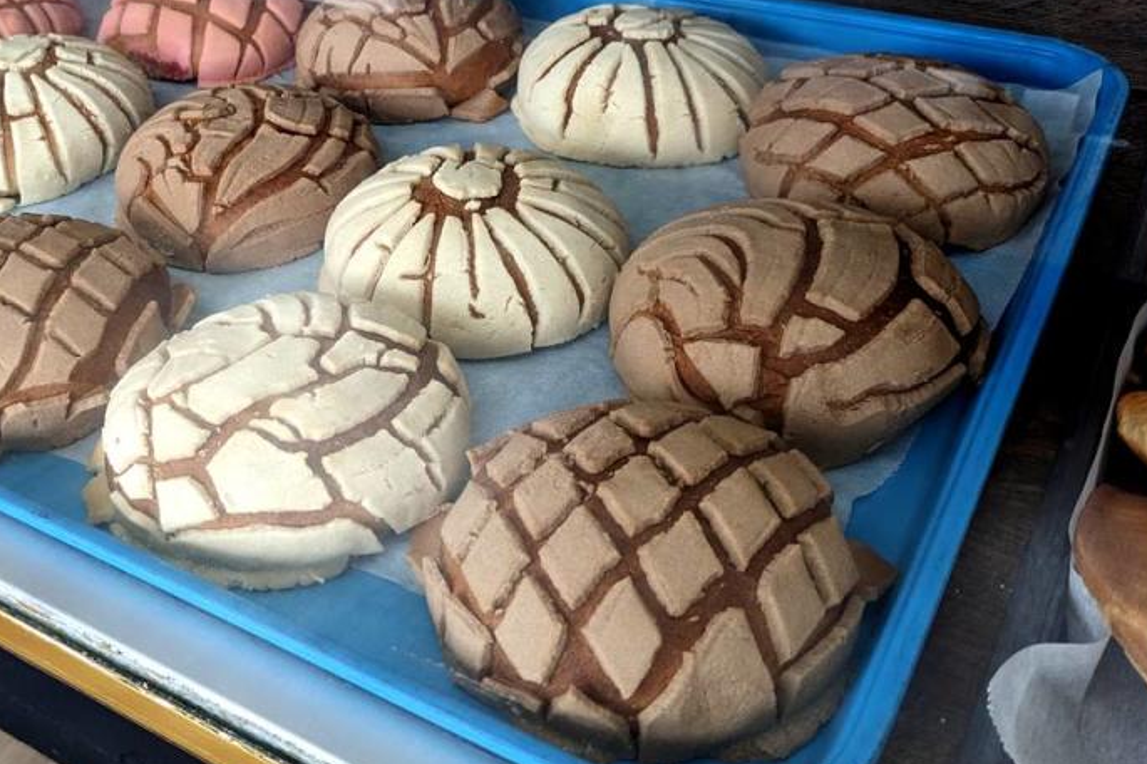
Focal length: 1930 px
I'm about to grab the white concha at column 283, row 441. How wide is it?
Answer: ~11.2 cm.
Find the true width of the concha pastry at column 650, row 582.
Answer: ~11.7 cm.
